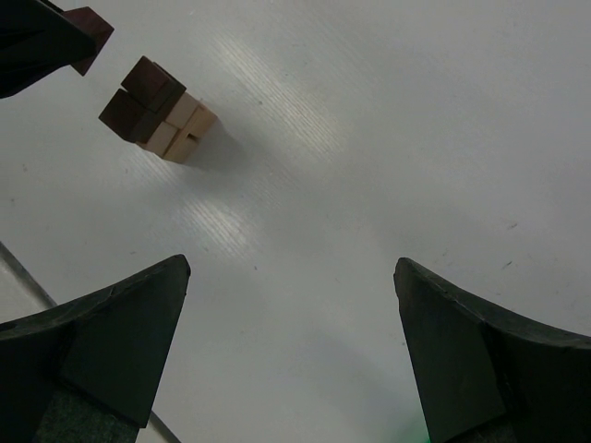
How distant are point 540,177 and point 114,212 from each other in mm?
431

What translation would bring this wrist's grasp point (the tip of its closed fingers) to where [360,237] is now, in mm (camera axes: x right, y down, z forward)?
(62, -1, 207)

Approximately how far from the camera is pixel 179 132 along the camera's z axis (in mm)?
336

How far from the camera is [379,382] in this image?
13.97 inches

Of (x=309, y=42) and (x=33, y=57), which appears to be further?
(x=309, y=42)

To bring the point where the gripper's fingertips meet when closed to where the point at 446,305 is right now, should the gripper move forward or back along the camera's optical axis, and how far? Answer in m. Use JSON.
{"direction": "back", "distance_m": 0.054}

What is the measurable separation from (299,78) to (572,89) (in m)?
0.253

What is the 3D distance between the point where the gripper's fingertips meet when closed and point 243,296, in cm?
24.0

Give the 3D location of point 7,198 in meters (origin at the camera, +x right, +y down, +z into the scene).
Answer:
(-0.341, -0.024, 0.414)

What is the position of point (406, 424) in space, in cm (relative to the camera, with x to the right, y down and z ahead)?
(10.1, 20.0, 35.1)

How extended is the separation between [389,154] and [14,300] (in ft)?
1.464

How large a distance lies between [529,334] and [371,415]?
0.333 m

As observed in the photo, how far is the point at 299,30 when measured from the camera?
36.3 centimetres

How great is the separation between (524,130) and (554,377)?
343mm

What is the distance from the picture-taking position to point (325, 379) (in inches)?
14.27

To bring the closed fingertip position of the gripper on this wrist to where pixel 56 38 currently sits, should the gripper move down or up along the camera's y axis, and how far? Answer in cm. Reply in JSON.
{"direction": "up", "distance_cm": 12.8}

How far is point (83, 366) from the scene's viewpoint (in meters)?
0.081

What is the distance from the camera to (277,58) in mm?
366

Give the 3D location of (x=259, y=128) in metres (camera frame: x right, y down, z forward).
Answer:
(-0.045, -0.093, 0.370)

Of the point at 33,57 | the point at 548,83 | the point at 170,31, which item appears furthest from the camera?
the point at 170,31

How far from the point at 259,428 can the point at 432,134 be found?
344mm

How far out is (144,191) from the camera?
0.389 metres

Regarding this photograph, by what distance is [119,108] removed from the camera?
0.916 ft

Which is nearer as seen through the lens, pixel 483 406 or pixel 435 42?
pixel 483 406

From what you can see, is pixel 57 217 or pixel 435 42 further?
pixel 57 217

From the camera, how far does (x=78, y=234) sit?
0.401m

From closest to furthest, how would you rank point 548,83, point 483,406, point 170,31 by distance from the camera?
point 483,406
point 548,83
point 170,31
